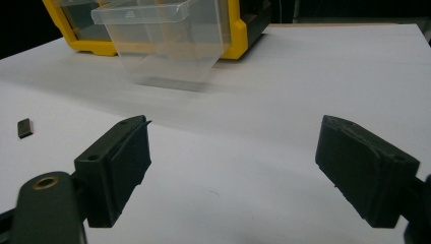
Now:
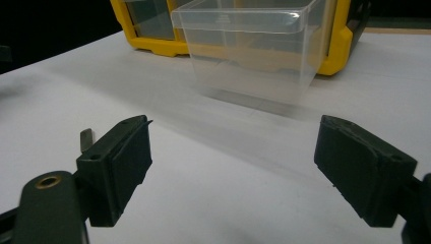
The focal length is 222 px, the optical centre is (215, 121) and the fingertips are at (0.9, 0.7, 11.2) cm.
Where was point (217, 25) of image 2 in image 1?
[126, 20]
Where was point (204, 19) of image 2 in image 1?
[117, 15]
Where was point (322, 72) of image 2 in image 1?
[229, 57]
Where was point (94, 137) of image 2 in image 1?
[33, 126]
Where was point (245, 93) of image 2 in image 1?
[164, 76]
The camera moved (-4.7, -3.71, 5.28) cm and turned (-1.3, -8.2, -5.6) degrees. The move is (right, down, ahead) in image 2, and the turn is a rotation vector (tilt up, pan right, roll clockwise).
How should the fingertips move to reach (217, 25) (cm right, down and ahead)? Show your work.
Match in image 1: (126, 20)
Lens distortion: small
Without the rotation = (126, 20) rotated by (1.3, 8.2, 5.6) degrees = (170, 12)
Shift in x = 170 - 217 = -47 px
Pixels from centre = 170 - 215 = -45 px
Depth = (focal length * move right - pixels from centre * move ahead) / shift = (222 * (-4.7) - (-45) * 5.28) / (-47) = (-1043.4 - (-237.6)) / (-47) = -805.8 / (-47) = 17.1 cm
Right of the camera = (x - centre x) * depth / focal length = (217 - 215) * 17.1 / 222 = 0.2 cm
Down from the camera = (y - centre y) * depth / focal length = (25 - 121) * 17.1 / 222 = -7.4 cm
Offset = (right, down, depth) - fingertips = (0.2, -7.4, 17.1) - (0.9, 0.7, 11.2) = (-0.7, -8.1, 5.9) cm
Between the fingers? no
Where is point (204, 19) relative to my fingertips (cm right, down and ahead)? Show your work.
Match in image 1: (117, 15)
Lens distortion: small
Without the rotation = (117, 15) rotated by (1.3, 8.2, 5.6) degrees = (162, 7)
Shift in x = 162 - 204 = -42 px
Pixels from centre = 162 - 215 = -53 px
Depth = (focal length * move right - pixels from centre * move ahead) / shift = (222 * (-4.7) - (-53) * 5.28) / (-42) = (-1043.4 - (-279.84)) / (-42) = -763.56 / (-42) = 18.2 cm
Right of the camera = (x - centre x) * depth / focal length = (204 - 215) * 18.2 / 222 = -0.9 cm
Down from the camera = (y - centre y) * depth / focal length = (19 - 121) * 18.2 / 222 = -8.4 cm
Offset = (right, down, depth) - fingertips = (-0.9, -8.4, 18.2) - (0.9, 0.7, 11.2) = (-1.8, -9.1, 7.0) cm
Between the fingers? no
